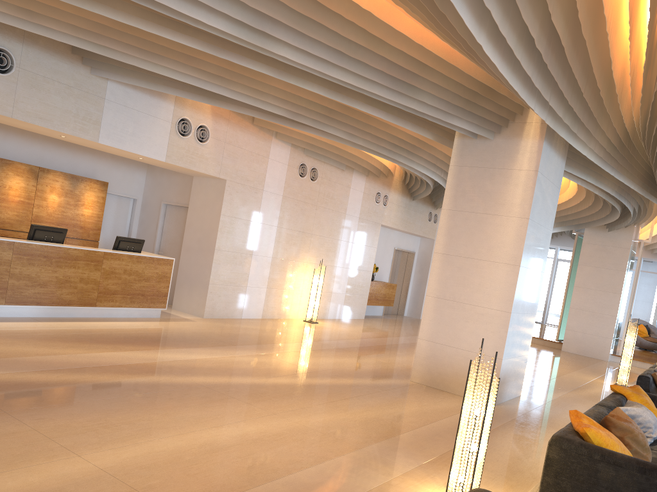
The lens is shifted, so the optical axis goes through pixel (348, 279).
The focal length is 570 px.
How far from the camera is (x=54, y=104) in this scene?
7.67 metres

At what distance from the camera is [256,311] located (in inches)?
462

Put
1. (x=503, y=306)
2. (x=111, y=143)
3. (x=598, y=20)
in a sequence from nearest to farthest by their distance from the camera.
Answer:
1. (x=598, y=20)
2. (x=503, y=306)
3. (x=111, y=143)

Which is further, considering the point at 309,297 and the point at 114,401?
the point at 309,297

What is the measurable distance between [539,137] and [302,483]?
216 inches

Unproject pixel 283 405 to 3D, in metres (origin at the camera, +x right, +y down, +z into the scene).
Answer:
(-0.66, 1.29, 5.78)

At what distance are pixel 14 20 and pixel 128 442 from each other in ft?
16.8

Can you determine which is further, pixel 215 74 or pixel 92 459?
pixel 215 74

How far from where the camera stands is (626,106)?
719cm

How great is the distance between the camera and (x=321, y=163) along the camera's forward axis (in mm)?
12705

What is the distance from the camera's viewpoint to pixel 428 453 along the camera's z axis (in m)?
5.10

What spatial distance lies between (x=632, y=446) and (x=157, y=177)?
10.1m

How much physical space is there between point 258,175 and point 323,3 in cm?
616

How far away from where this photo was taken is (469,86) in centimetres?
677

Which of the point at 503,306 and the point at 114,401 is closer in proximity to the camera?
the point at 114,401

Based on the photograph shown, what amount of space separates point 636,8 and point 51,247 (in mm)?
7621

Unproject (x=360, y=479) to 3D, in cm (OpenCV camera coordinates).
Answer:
(9, 149, 422)

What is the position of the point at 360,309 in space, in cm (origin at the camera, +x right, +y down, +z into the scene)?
(32, 81, 1513)

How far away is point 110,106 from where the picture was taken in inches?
328

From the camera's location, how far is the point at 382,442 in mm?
5159

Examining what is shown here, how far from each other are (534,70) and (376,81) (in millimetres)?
1722

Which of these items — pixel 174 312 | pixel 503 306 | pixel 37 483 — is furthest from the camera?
pixel 174 312

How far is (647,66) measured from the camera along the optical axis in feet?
21.0
